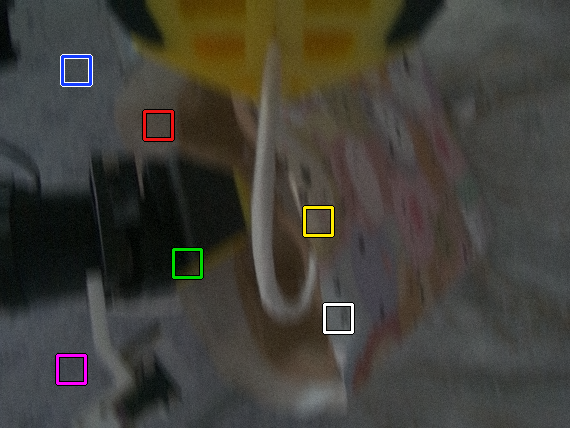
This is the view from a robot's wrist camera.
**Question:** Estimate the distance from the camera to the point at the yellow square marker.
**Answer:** 14.8 centimetres

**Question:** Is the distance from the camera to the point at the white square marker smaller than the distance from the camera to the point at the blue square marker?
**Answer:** yes

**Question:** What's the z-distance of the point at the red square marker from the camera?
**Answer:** 23.7 centimetres

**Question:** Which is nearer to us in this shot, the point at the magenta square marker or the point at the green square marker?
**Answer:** the point at the green square marker

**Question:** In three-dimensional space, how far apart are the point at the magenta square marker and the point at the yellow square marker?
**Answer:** 69.3 centimetres

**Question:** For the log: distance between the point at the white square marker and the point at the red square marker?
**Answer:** 17.7 centimetres

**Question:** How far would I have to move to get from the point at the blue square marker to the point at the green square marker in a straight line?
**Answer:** 75.8 centimetres

